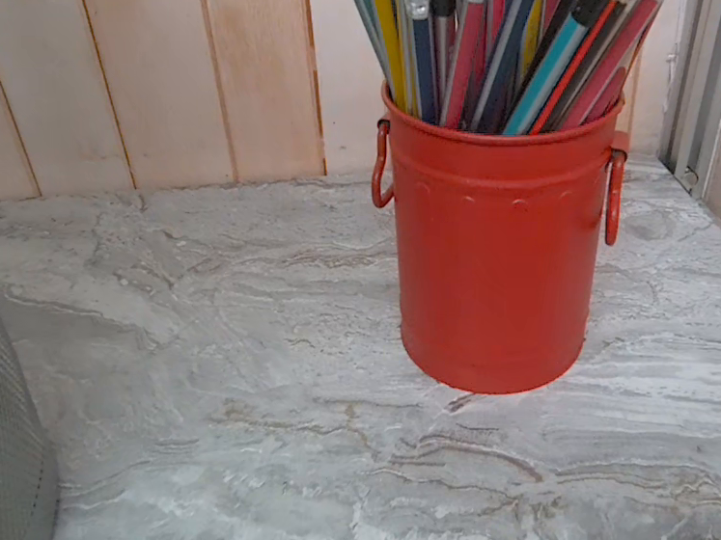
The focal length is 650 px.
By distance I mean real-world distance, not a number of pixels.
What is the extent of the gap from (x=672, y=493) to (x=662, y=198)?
0.780 feet

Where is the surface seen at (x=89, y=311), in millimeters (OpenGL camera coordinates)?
(-136, -21, -363)

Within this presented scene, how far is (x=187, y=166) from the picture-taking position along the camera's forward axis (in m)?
0.51

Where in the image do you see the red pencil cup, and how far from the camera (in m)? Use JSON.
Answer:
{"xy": [492, 260], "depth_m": 0.251}

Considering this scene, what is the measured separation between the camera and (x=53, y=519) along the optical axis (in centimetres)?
25.8

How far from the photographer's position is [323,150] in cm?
49.9

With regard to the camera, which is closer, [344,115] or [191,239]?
[191,239]

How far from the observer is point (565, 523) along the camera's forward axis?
0.750 ft

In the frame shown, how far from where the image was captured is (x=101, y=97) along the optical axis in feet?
1.62

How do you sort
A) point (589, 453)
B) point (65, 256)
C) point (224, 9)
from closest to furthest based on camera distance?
point (589, 453), point (65, 256), point (224, 9)

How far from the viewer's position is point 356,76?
47.3 centimetres

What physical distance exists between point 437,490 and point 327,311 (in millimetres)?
122

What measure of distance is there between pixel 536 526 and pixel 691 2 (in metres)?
0.39

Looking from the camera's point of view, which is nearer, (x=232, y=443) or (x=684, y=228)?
(x=232, y=443)

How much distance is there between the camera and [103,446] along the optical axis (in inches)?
11.21

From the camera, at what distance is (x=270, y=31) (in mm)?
465

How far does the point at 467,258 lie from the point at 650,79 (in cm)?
30.6

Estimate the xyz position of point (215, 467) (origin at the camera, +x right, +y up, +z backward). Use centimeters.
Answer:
(-5.6, -7.4, -27.0)
